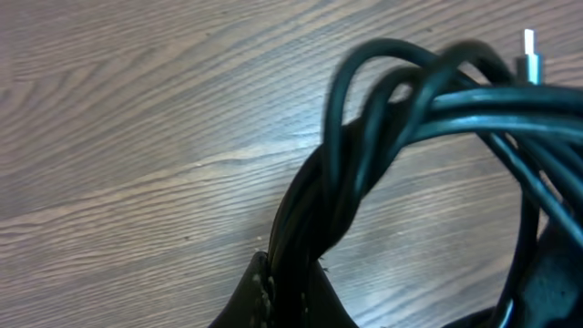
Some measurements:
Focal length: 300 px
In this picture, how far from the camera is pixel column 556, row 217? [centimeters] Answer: 7.7 cm
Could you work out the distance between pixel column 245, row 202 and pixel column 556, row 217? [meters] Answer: 0.227 m
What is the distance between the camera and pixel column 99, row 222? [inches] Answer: 10.7 in
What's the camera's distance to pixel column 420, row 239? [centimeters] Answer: 27.1 cm
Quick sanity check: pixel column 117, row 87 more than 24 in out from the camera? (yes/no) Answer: No
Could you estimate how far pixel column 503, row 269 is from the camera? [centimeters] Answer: 26.8 cm
